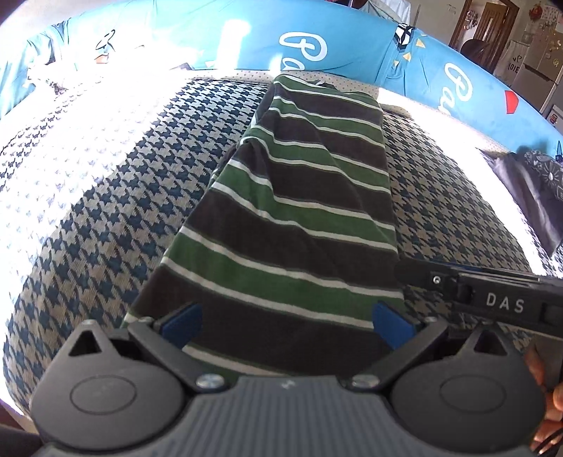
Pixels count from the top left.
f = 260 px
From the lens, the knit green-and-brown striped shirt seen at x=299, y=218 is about 22.9cm away.
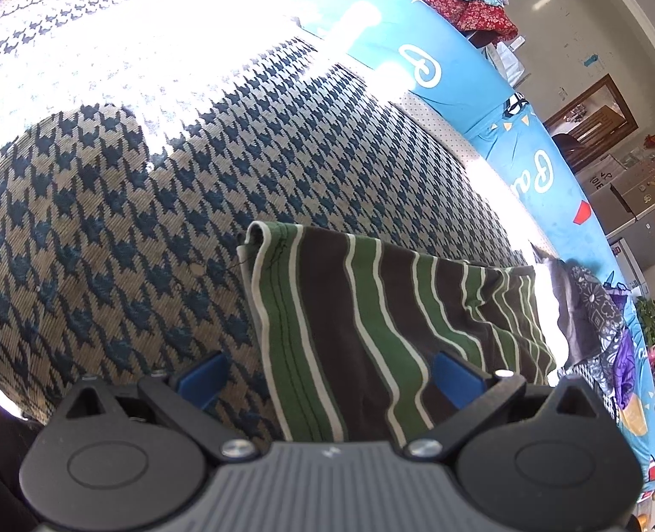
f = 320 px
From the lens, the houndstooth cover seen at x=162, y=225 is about 16.0cm away.
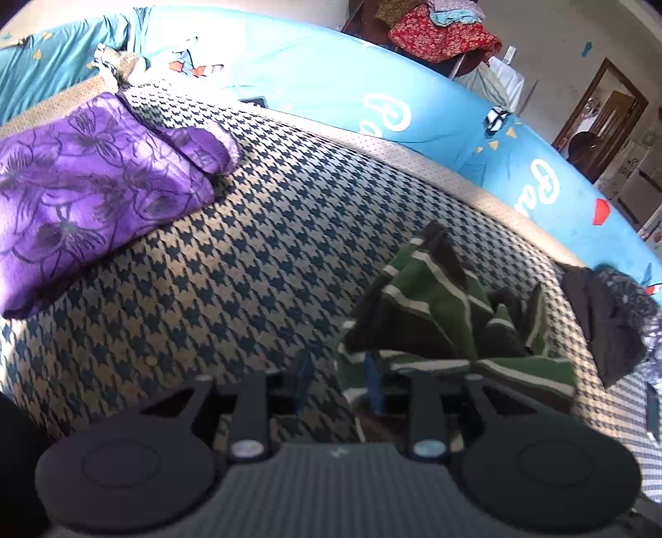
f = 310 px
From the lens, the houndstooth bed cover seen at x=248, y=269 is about 26.6cm away.
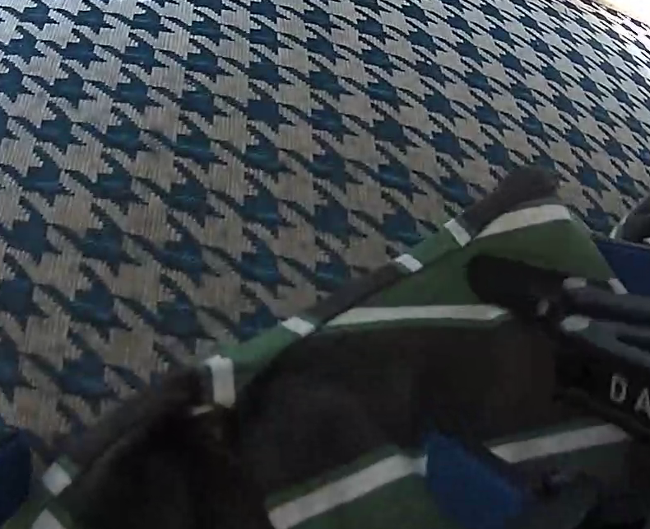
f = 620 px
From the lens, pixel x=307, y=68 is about 24.5cm away.
